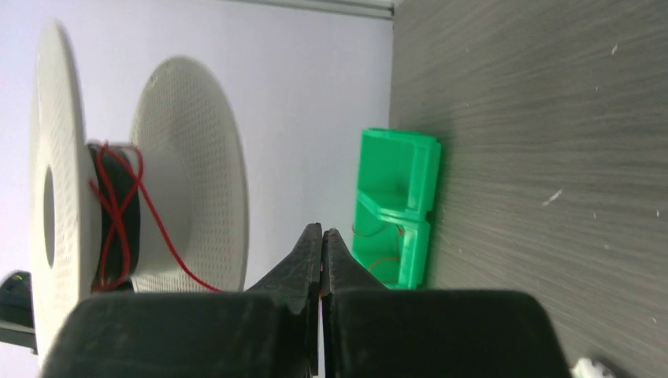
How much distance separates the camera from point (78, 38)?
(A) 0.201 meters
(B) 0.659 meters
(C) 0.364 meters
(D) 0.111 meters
B
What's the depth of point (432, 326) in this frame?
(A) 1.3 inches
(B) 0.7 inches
A
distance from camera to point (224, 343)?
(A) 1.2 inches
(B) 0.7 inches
A
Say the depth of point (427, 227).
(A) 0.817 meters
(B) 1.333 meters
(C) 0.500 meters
C
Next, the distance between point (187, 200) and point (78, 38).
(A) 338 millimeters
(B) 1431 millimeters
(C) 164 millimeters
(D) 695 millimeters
D
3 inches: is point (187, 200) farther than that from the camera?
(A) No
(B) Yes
B
